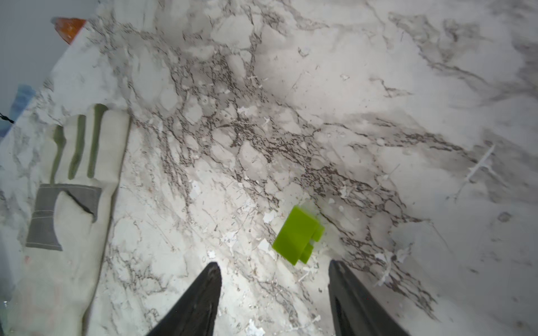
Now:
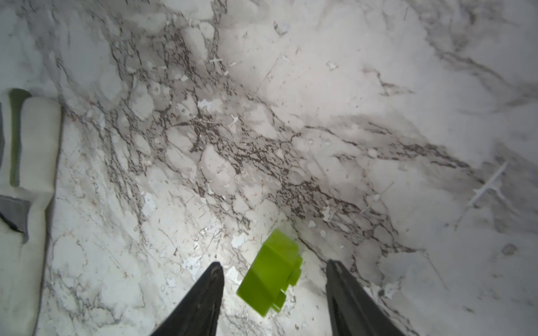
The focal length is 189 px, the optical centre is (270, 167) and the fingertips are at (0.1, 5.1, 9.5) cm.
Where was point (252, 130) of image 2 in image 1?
[280, 128]
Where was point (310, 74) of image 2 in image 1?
[327, 84]
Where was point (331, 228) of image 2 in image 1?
[348, 204]
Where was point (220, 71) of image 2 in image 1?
[256, 85]
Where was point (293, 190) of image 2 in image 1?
[315, 173]
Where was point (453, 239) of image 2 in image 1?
[454, 210]
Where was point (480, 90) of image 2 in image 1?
[466, 90]
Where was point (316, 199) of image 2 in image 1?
[334, 180]
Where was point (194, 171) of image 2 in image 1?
[233, 162]
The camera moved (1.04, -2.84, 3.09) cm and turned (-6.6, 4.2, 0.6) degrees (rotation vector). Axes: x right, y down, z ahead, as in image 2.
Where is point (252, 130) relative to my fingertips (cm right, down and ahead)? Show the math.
In image 1: (280, 128)
Lens distortion: small
Without the rotation = (280, 128) rotated by (6.6, -4.2, -0.6) degrees = (266, 105)
Shift in y = 105 - 130 = -25 px
Pixels from centre = 105 - 167 = -62 px
Depth = (focal length · move down - pixels from centre · move ahead) / shift = (189 · (-2.84) - (-62) · 3.09) / (-25) = (-536.76 - (-191.58)) / (-25) = -345.18 / (-25) = 13.8 cm
Right of the camera ≈ -1.3 cm
Down from the camera ≈ -2.5 cm
Offset = (right, down, depth) - fingertips = (-1.3, -2.5, 13.8) - (0.1, 5.1, 9.5) = (-1.4, -7.6, 4.3) cm
Between the fingers? no
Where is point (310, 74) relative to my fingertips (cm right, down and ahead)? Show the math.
In image 1: (327, 84)
Lens distortion: small
Without the rotation = (327, 84) rotated by (6.6, -4.2, -0.6) degrees = (314, 58)
Shift in y = 58 - 74 = -16 px
Pixels from centre = 58 - 167 = -109 px
Depth = (focal length · move down - pixels from centre · move ahead) / shift = (189 · (-2.84) - (-109) · 3.09) / (-16) = (-536.76 - (-336.81)) / (-16) = -199.95 / (-16) = 12.5 cm
Right of the camera ≈ 2.7 cm
Down from the camera ≈ -5.7 cm
Offset = (right, down, depth) - fingertips = (2.7, -5.7, 12.5) - (0.1, 5.1, 9.5) = (2.6, -10.8, 3.0) cm
Between the fingers? no
